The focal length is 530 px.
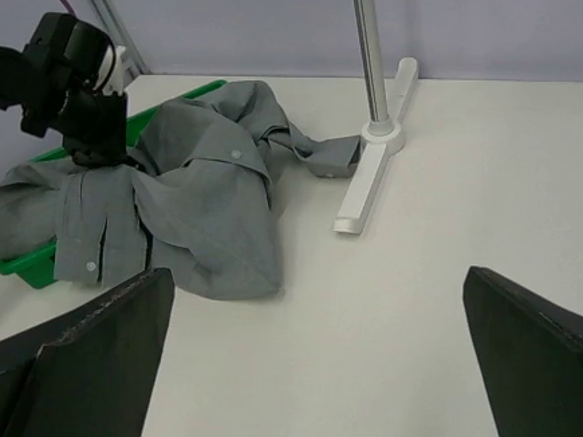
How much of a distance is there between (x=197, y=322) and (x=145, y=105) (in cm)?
56.1

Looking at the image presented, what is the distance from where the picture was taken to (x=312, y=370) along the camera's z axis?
20.13 inches

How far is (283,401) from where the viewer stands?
49.7 cm

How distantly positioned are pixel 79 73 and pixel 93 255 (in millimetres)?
217

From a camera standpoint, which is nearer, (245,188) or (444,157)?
(245,188)

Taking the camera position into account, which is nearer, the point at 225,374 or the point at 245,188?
the point at 225,374

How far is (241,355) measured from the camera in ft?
1.792

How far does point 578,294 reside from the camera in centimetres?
48.5

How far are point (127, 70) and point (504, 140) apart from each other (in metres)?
0.794

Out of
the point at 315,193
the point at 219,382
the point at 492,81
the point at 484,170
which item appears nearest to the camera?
the point at 219,382

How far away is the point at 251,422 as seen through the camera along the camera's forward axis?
49.2 centimetres

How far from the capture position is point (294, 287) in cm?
59.1

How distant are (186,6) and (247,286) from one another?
0.604m

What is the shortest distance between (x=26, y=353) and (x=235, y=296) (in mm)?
512

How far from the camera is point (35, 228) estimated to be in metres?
0.666

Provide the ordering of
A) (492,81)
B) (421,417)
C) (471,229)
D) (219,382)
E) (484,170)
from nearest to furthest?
(421,417) → (219,382) → (471,229) → (484,170) → (492,81)

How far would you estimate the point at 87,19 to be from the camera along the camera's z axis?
102.7cm

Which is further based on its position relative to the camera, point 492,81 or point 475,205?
point 492,81

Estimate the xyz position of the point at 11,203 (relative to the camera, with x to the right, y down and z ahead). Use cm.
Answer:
(-34.9, -1.9, 67.1)

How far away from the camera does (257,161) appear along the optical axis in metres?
0.636

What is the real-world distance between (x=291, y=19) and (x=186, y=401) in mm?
629

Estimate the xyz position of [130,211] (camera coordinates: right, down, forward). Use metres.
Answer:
(-0.197, -0.009, 0.656)

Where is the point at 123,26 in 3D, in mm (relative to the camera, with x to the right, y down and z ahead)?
(-335, -386, 1061)
